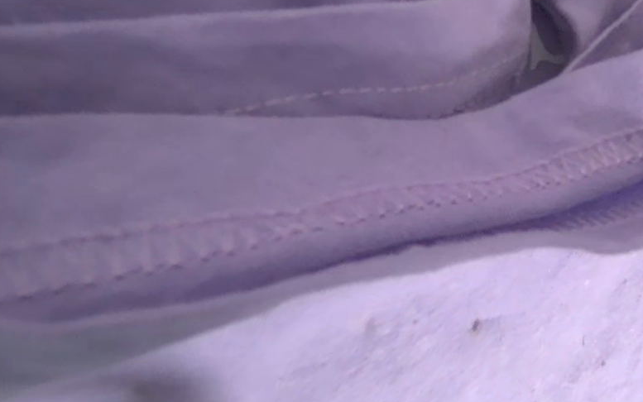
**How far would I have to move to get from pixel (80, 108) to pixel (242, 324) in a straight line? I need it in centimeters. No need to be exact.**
Best guess: 4cm.

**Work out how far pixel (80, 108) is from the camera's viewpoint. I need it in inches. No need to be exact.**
Maybe 3in.

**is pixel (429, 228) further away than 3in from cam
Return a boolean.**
true

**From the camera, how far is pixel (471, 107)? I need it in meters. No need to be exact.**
Roughly 0.11m from the viewpoint.

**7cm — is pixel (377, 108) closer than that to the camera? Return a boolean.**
false

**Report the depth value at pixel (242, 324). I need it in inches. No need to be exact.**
Maybe 4in.

